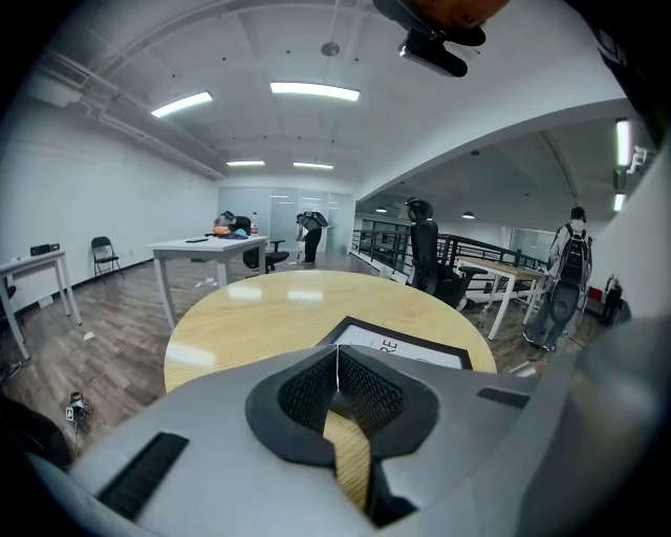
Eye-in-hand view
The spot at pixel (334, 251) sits twenty feet from the camera.
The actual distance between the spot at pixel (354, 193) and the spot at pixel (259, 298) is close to twenty feet.
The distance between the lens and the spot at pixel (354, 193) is nineteen feet.
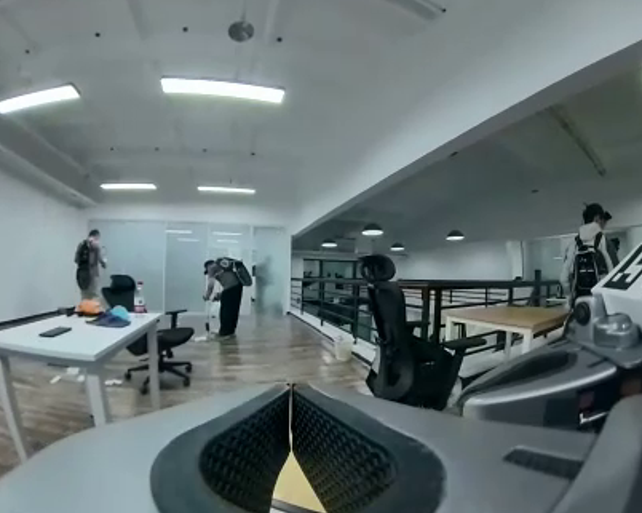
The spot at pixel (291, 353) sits ten feet from the camera.
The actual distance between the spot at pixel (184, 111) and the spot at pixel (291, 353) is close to fourteen feet.
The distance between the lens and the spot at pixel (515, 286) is nine feet.
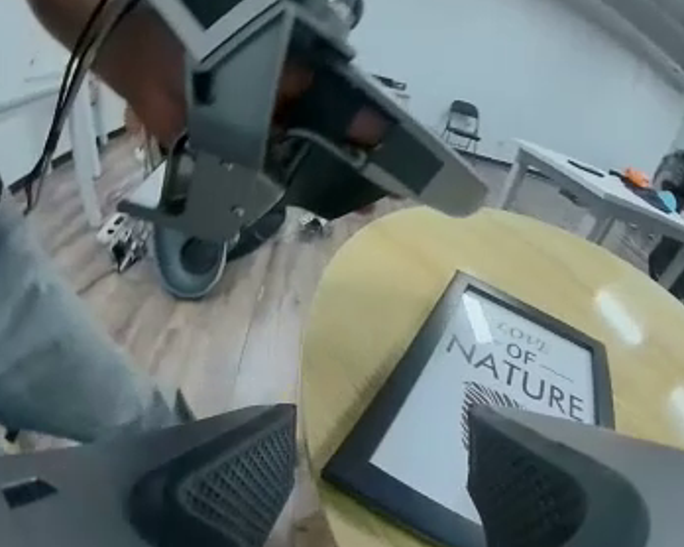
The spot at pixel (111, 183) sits six feet from the camera.
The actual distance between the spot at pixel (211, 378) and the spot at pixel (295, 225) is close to three feet.
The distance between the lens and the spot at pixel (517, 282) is one foot.
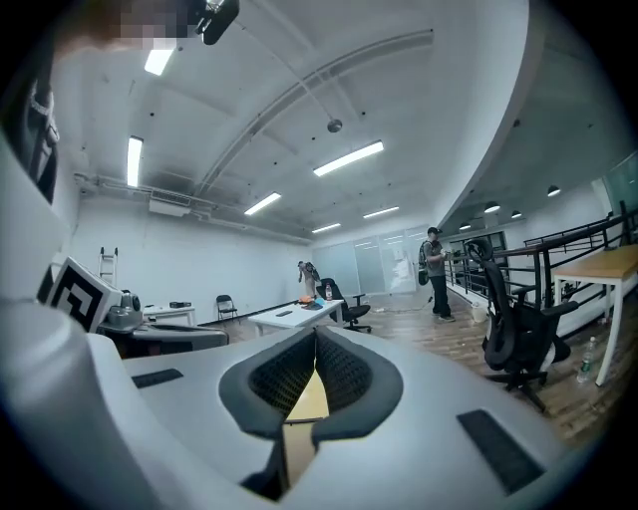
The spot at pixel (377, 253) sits nineteen feet from the camera.
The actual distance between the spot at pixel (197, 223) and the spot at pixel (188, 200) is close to three feet.
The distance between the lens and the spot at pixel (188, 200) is nine feet.
